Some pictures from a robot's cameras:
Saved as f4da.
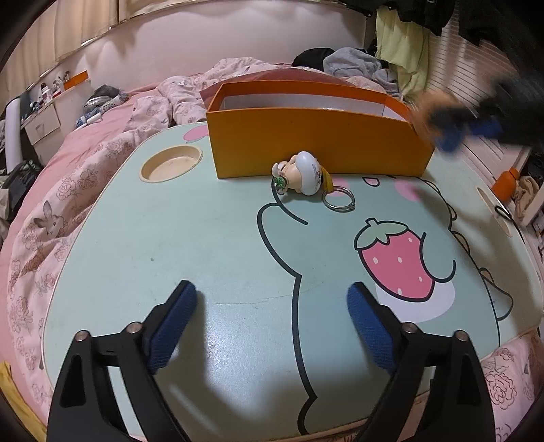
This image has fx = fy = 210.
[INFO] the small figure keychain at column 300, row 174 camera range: 15.3 centimeters.
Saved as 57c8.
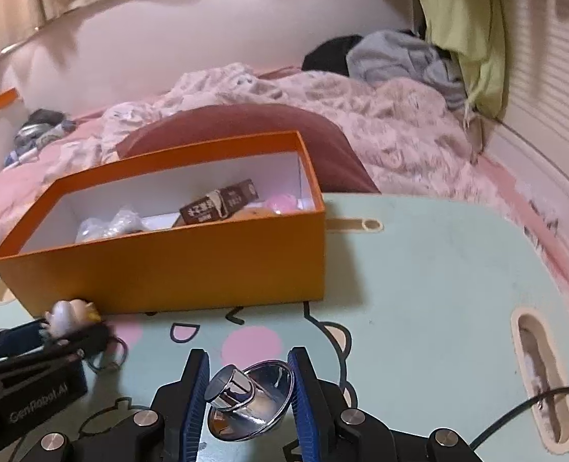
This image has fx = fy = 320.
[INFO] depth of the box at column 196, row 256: 16.0 centimeters.
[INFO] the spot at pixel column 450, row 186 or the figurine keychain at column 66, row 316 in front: The figurine keychain at column 66, row 316.
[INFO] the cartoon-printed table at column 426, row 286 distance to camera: 19.8 centimeters.
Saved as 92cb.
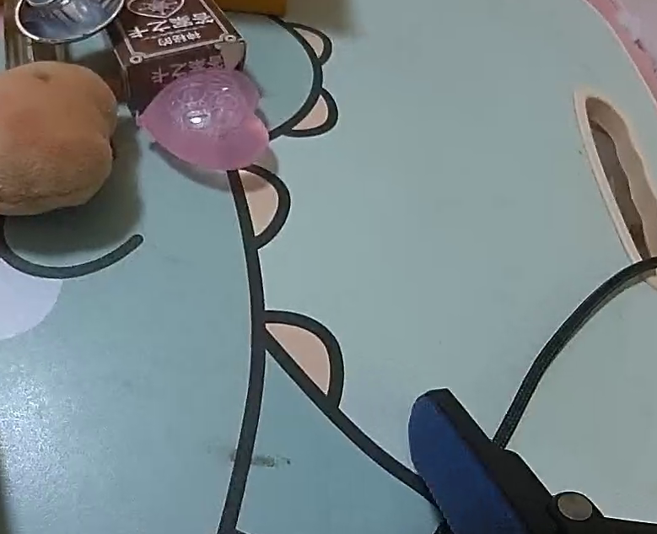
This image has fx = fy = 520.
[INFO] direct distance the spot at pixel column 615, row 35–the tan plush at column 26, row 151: 32.5 centimeters.
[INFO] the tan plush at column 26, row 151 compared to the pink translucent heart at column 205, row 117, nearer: The tan plush.
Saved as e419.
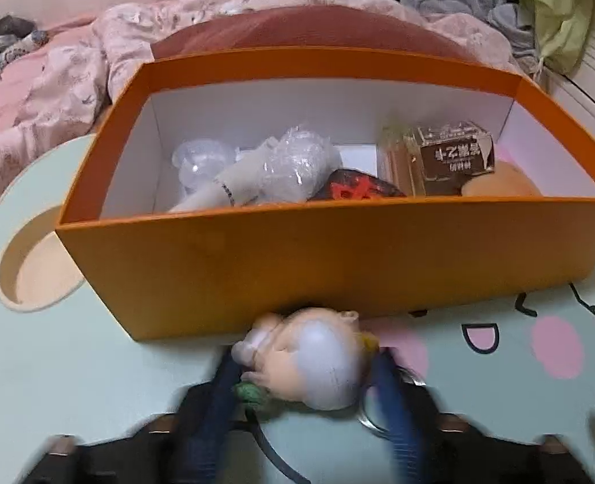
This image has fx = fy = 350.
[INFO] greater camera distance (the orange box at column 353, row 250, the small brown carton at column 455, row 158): The small brown carton.
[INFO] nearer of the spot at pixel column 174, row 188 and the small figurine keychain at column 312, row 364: The small figurine keychain at column 312, row 364.
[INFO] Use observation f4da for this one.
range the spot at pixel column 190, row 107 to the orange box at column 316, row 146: 48.8 centimeters.
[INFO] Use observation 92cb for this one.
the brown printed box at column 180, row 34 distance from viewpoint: 14.6 centimeters.
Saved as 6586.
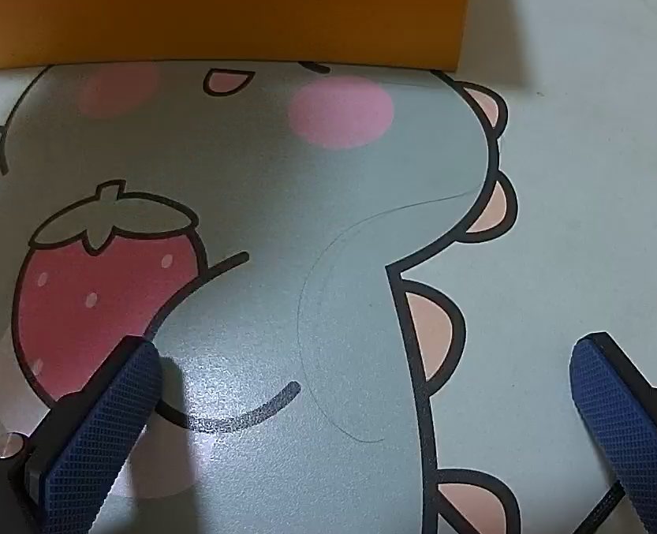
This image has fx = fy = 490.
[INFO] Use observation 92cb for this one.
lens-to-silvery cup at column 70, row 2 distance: 12.9 centimeters.
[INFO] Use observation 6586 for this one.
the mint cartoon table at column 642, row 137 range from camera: 14.2 centimeters.
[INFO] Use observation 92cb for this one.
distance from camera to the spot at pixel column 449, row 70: 19.9 centimeters.
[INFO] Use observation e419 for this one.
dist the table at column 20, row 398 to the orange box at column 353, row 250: 14.7 centimeters.
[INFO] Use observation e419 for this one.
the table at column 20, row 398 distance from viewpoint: 10.3 centimeters.
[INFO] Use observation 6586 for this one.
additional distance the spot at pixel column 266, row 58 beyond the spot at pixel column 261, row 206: 2.8 centimeters.
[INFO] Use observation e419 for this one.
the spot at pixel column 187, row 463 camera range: 6.3 centimeters.
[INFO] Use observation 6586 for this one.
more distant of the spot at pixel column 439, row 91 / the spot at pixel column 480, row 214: The spot at pixel column 439, row 91.
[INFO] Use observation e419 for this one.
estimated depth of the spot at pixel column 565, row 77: 64.5 centimeters.
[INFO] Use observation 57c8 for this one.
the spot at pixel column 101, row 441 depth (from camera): 5.6 centimeters.
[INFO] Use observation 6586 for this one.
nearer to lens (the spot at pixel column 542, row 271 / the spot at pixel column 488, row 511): The spot at pixel column 488, row 511.
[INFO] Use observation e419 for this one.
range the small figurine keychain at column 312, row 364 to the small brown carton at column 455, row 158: 12.6 centimeters.
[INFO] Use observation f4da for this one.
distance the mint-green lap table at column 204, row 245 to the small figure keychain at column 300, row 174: 8.7 centimeters.
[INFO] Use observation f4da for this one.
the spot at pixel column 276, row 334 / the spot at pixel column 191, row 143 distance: 23.8 centimeters.
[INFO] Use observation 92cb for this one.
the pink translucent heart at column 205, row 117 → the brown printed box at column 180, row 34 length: 3.3 centimeters.
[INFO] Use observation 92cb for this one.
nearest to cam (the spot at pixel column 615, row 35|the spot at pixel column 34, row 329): The spot at pixel column 34, row 329.
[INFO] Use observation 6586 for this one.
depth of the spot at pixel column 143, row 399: 10.6 centimeters.
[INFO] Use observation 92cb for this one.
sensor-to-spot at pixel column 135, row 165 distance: 14.2 centimeters.
